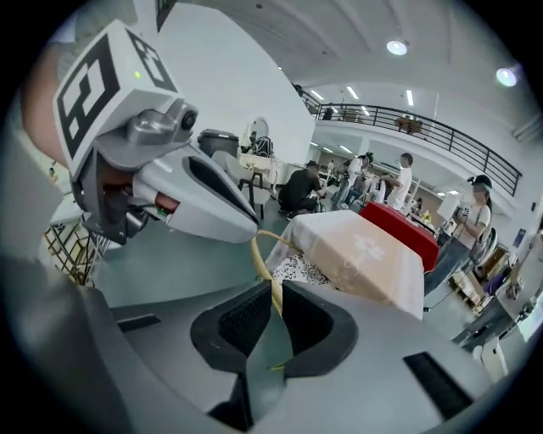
distance camera the spot at (294,273)
A rough figure will do.
Answer: Roughly 0.5 m.
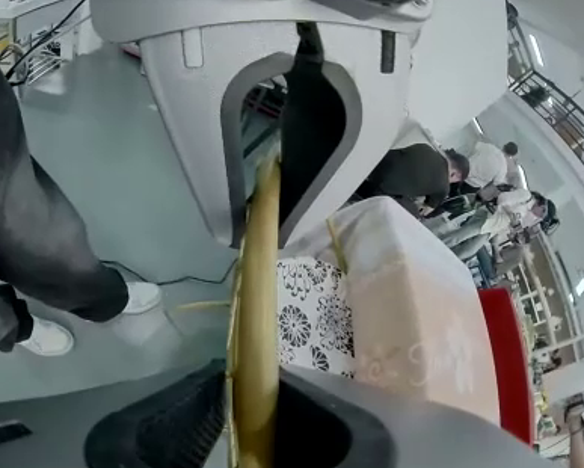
distance camera the spot at (266,228)
A rough figure will do.
Answer: Roughly 0.1 m.
